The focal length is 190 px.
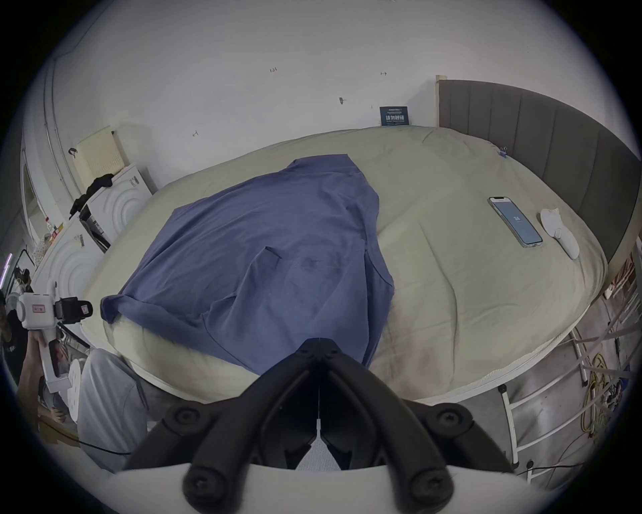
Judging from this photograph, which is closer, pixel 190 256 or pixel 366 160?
pixel 190 256

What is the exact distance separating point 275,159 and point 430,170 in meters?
0.567

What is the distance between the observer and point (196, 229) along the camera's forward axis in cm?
39.5

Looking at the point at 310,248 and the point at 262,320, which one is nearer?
the point at 262,320

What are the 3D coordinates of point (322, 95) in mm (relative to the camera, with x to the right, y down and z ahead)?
(5, -923, 827)

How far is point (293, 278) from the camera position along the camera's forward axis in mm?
247

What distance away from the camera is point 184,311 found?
0.801ft

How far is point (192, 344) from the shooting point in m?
0.206

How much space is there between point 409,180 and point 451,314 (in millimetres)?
317

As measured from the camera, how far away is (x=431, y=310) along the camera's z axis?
189 millimetres

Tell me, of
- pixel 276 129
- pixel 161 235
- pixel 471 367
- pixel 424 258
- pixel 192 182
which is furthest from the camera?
pixel 276 129

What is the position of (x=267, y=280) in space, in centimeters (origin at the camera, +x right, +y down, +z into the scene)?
(-7.3, 3.1, 25.2)

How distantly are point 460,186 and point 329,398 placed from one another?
0.460m

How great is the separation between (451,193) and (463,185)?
0.066m

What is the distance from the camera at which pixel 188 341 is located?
0.208 metres

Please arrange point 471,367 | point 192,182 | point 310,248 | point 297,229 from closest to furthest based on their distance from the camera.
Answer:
point 471,367 → point 310,248 → point 297,229 → point 192,182

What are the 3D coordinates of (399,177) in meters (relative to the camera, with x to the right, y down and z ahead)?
(0.182, -0.186, 0.395)

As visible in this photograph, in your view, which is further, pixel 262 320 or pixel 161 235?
pixel 161 235

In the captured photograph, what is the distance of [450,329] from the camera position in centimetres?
16.9

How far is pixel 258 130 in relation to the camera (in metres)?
0.968

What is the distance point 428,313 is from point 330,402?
0.162 m

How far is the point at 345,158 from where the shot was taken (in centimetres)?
47.0

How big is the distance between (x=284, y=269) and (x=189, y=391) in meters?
0.219
